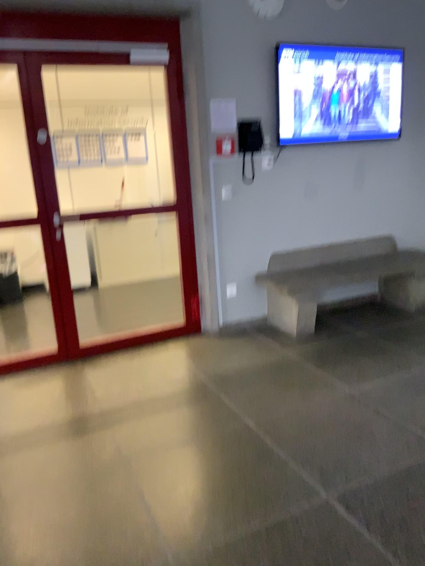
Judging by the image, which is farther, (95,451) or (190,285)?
(190,285)

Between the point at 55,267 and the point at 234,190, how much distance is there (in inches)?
58.7

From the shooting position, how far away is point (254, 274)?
156 inches

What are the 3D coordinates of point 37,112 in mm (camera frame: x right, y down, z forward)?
(-1155, -1090, 3137)

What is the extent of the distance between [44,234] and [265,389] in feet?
6.10

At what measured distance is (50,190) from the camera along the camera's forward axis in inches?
130

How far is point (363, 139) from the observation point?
4.08 meters

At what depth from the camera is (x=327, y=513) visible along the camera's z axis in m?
1.85

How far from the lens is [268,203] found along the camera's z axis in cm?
389

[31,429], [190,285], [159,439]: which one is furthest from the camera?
[190,285]

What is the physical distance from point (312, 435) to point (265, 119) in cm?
245

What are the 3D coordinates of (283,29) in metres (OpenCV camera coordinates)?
(0.55, -1.92, 3.65)

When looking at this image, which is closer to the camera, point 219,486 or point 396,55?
point 219,486

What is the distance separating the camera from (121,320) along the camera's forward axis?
4.32 meters

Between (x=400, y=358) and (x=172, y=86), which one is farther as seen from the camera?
(x=172, y=86)

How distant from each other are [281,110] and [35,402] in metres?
2.75

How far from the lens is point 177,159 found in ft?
11.9

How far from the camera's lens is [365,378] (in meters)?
2.93

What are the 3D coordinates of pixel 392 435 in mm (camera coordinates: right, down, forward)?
(883, 779, 2316)

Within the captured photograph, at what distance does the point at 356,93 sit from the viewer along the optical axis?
3.94 m

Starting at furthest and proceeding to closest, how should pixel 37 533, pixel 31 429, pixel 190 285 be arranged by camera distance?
pixel 190 285 > pixel 31 429 > pixel 37 533

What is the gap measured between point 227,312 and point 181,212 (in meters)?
0.92

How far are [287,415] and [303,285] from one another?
4.19 feet
